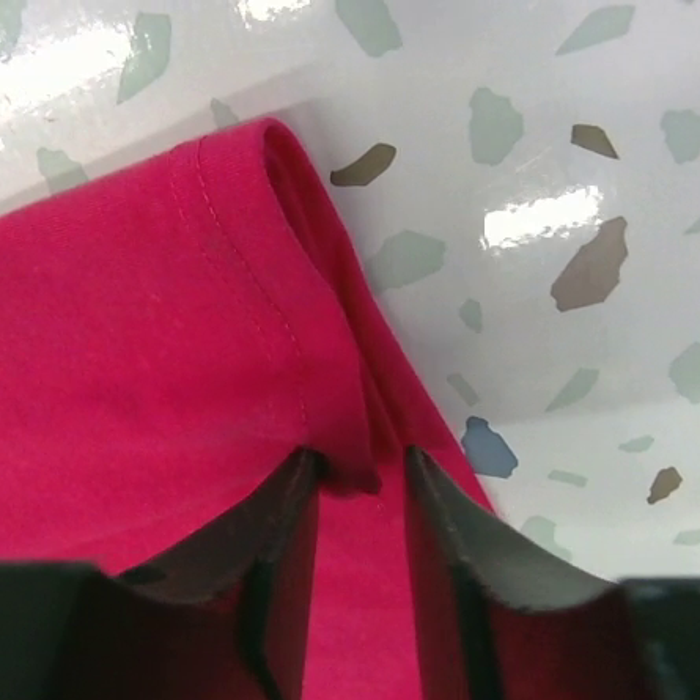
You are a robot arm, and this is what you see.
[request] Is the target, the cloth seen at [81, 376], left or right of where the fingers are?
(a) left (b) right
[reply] a
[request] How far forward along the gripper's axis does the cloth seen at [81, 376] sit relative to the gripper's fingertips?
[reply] 0.014 m
